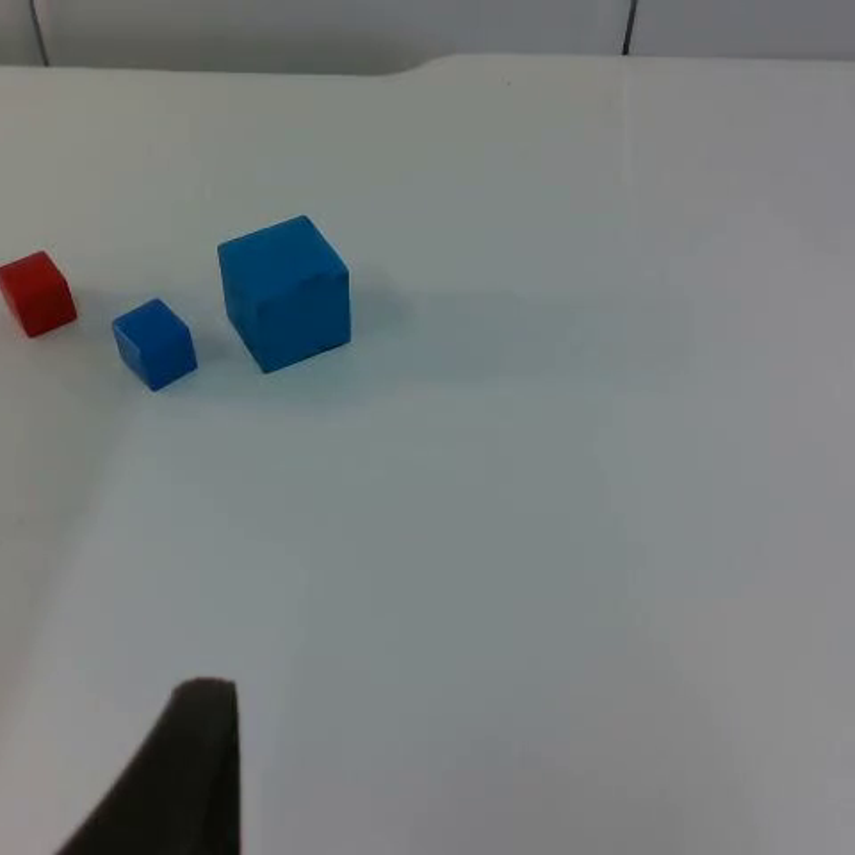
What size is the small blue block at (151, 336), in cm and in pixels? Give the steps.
Actual size ≈ 4.0 cm
Edges: (137, 307), (173, 380)
Size in pixels = √((173 - 137)² + (380 - 307)²) = 81 px
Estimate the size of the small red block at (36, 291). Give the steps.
Actual size ≈ 3.8 cm
Edges: (22, 259), (52, 328)
Size in pixels = √((52 - 22)² + (328 - 259)²) = 75 px
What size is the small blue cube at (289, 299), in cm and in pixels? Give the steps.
Actual size ≈ 6.7 cm
Edges: (264, 228), (310, 355)
Size in pixels = √((310 - 264)² + (355 - 228)²) = 135 px
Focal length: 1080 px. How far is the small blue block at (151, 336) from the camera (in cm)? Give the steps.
Depth = focal length × actual size / size in pixels = 1080 × 4.0 / 81 = 53.3 cm
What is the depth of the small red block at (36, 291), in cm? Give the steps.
Depth = focal length × actual size / size in pixels = 1080 × 3.8 / 75 = 54.7 cm
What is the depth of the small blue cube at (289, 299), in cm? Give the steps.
Depth = focal length × actual size / size in pixels = 1080 × 6.7 / 135 = 53.6 cm
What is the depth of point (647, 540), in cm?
46.5
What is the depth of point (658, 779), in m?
0.397
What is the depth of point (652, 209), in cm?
61.0
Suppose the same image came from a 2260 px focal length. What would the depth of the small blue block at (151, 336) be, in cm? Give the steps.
Depth = focal length × actual size / size in pixels = 2260 × 4.0 / 81 = 111.6 cm
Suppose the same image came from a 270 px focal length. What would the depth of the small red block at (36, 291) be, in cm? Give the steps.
Depth = focal length × actual size / size in pixels = 270 × 3.8 / 75 = 13.7 cm
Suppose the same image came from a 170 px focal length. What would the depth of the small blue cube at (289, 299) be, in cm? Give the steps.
Depth = focal length × actual size / size in pixels = 170 × 6.7 / 135 = 8.4 cm
